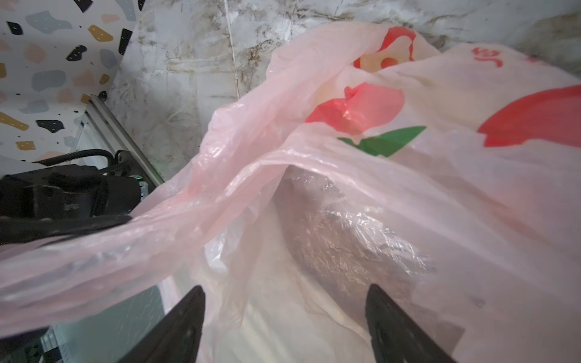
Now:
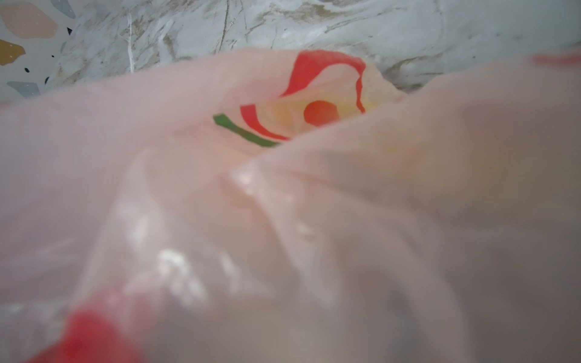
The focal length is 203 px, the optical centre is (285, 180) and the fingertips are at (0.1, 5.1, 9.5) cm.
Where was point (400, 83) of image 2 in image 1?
[433, 32]
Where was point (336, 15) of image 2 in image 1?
out of view
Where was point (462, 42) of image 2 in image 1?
[481, 7]
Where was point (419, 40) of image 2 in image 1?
[454, 2]
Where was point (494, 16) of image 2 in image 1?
out of view
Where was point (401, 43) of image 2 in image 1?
[440, 4]
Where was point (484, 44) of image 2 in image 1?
[496, 10]
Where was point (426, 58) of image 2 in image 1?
[455, 16]
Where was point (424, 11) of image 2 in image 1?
out of view
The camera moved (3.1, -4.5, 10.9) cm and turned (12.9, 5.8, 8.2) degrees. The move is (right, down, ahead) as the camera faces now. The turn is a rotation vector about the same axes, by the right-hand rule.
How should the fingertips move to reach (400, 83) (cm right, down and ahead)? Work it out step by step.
Same point in image 1: (433, 32)
Lens distortion: small, but non-square pixels can throw off triangulation
Estimated depth ≈ 13.4 cm
Right of the camera ≈ 7.6 cm
Down from the camera ≈ -6.0 cm
From the fingertips = (right, down, depth) - fingertips = (7.6, -6.0, 13.4) - (0.1, 5.1, 9.5) = (7.5, -11.1, 3.9) cm
Between the fingers? no
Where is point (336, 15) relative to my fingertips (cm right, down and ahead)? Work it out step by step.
Same point in image 1: out of view, so can't triangulate
Estimated depth ≈ 16.0 cm
Right of the camera ≈ 4.0 cm
Down from the camera ≈ -12.1 cm
From the fingertips = (right, down, depth) - fingertips = (4.0, -12.1, 16.0) - (0.1, 5.1, 9.5) = (3.9, -17.2, 6.5) cm
Between the fingers? no
